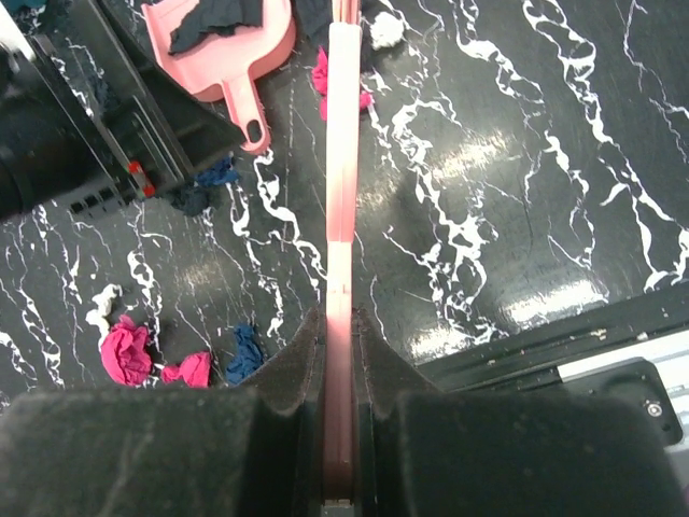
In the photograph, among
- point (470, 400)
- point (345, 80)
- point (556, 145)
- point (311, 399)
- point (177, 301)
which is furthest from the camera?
point (177, 301)

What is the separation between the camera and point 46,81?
0.215 m

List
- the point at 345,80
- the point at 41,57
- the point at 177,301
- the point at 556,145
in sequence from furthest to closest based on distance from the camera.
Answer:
the point at 177,301 > the point at 556,145 > the point at 41,57 > the point at 345,80

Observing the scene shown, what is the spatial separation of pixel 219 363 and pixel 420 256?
22.9cm

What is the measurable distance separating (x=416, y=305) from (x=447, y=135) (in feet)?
0.489

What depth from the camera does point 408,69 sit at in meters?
0.363

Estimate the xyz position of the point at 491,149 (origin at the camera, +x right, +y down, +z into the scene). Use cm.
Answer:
(12.2, -9.5, 35.0)

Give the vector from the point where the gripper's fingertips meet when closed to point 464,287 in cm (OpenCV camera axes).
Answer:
(10.4, 0.1, 21.4)

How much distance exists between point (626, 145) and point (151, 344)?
0.476 m

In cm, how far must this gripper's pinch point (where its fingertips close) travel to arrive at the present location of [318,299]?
24.9

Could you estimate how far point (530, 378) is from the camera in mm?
355

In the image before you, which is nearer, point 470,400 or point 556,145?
point 470,400

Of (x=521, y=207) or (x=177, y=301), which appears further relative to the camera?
(x=177, y=301)

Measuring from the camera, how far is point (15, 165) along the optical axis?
0.676 feet

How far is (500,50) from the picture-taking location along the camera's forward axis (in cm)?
34.4

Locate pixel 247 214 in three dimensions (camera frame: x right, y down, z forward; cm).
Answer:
(-9.5, -4.6, 40.9)

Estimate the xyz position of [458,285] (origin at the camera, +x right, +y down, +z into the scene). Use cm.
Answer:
(9.7, 2.0, 36.4)

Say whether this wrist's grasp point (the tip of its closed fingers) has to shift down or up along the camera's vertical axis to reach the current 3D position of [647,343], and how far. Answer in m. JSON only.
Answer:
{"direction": "down", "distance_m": 0.044}

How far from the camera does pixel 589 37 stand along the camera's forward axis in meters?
0.327

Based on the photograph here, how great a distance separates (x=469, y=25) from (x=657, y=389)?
12.95 inches

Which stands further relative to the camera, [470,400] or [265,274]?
[265,274]

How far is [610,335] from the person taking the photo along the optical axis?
1.111 ft

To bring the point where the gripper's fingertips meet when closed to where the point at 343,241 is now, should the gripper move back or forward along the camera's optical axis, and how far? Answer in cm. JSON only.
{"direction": "back", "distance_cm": 1.8}

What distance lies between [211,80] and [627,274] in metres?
0.407

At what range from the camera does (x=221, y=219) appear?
1.368 feet

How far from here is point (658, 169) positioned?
1.052ft

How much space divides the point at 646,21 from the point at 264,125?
307 millimetres
